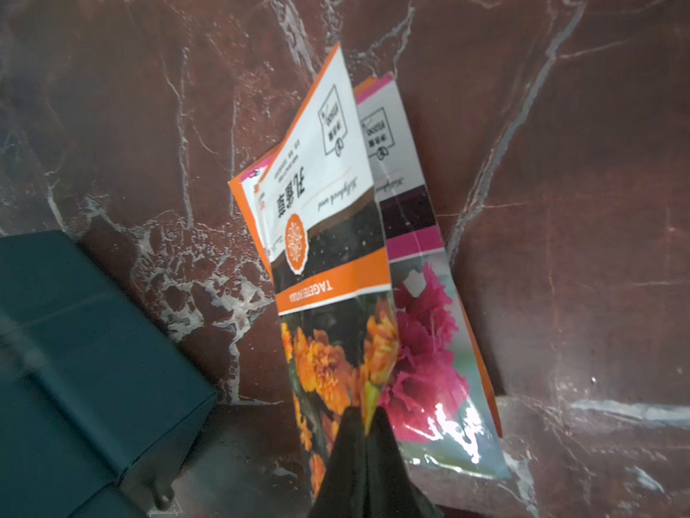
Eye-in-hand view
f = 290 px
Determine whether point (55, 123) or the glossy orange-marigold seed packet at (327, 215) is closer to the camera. glossy orange-marigold seed packet at (327, 215)
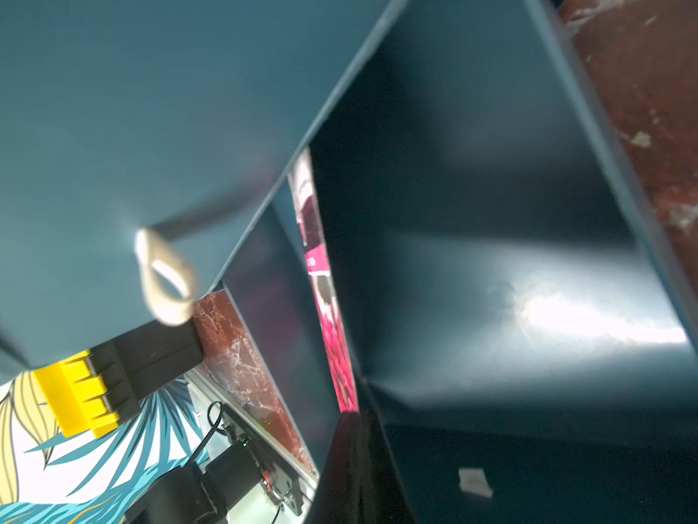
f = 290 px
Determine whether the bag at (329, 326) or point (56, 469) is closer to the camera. bag at (329, 326)
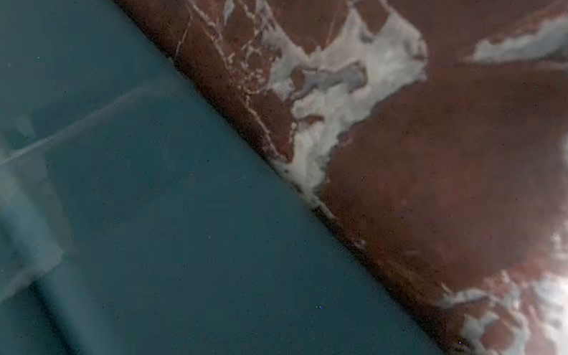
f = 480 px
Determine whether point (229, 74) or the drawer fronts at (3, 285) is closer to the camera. drawer fronts at (3, 285)
